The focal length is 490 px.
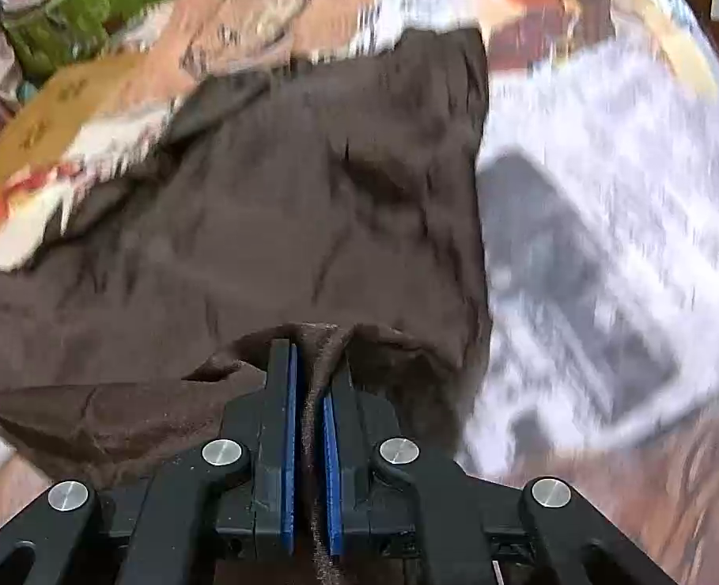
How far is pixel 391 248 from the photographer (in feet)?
0.836

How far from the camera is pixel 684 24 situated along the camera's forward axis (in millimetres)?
417

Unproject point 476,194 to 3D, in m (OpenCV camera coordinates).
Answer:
(0.064, -0.052, 0.256)

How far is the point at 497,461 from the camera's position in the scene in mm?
190

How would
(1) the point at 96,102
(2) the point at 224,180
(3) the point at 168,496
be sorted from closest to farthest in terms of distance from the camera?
(3) the point at 168,496, (2) the point at 224,180, (1) the point at 96,102

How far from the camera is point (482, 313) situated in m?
0.228

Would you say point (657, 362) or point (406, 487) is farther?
point (657, 362)

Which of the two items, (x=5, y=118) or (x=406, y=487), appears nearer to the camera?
(x=406, y=487)

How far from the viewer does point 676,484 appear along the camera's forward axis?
0.158 m

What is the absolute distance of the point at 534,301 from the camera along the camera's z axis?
0.741ft

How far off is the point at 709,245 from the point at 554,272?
84 millimetres

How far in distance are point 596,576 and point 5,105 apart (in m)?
1.885

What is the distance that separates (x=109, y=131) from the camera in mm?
540

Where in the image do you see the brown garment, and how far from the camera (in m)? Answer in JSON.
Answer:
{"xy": [283, 205], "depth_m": 0.280}

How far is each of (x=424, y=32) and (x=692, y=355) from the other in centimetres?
30.7

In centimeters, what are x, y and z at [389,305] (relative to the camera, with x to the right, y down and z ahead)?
(1.5, 0.7, 23.7)

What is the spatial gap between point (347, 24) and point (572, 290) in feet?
1.370

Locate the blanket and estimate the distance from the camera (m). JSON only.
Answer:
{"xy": [615, 221], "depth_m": 0.223}

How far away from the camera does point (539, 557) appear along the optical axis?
6.1 centimetres
